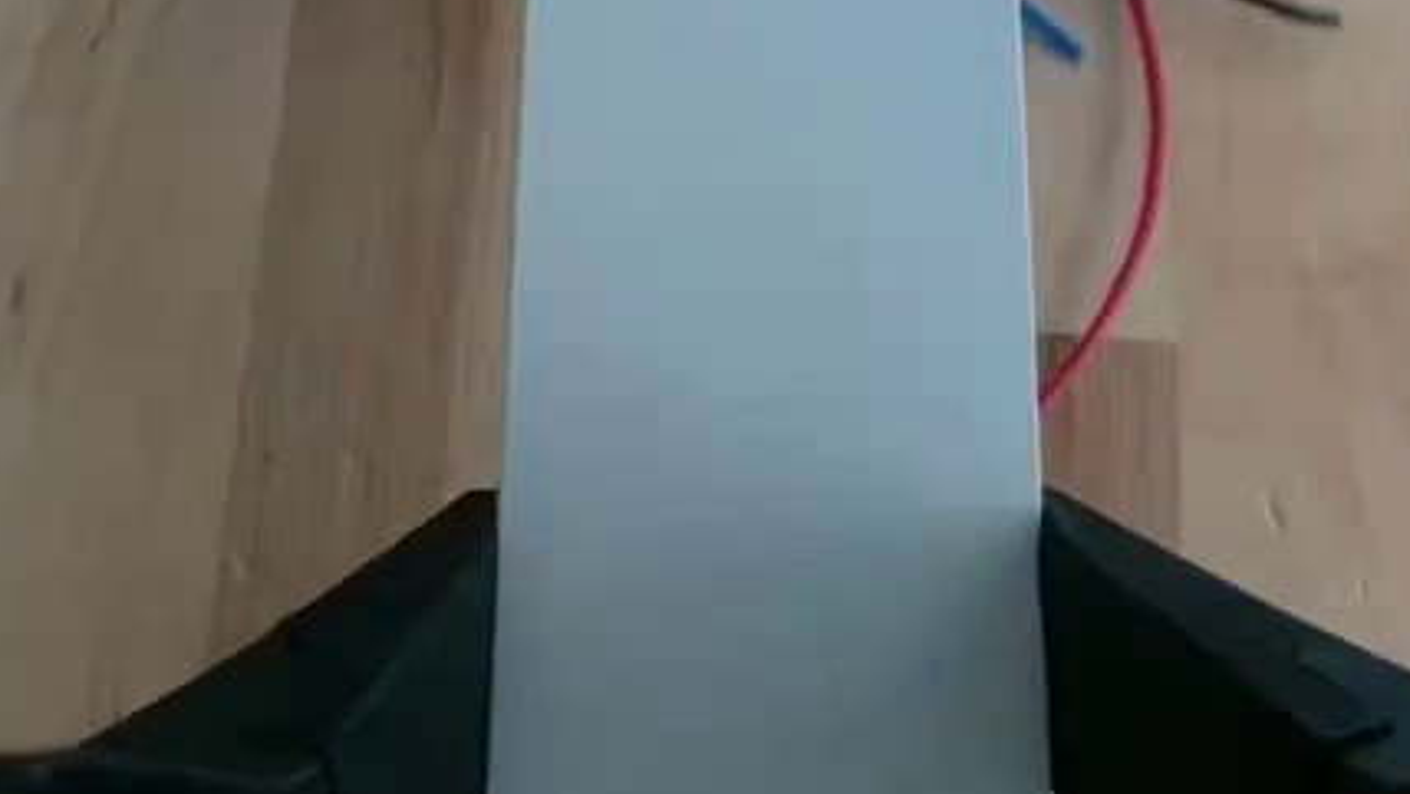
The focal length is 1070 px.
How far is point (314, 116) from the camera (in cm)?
15.0
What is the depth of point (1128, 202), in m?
0.153
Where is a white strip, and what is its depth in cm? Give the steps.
Pixel: (772, 706)
Opposite edges: (512, 355), (1032, 355)
Span in the image = 1032 − 512 = 520 px
True span ≈ 4.5 cm
Depth = focal length × true span / span in the image = 1070 × 4.5 / 520 = 9.3 cm
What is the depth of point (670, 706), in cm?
8.6
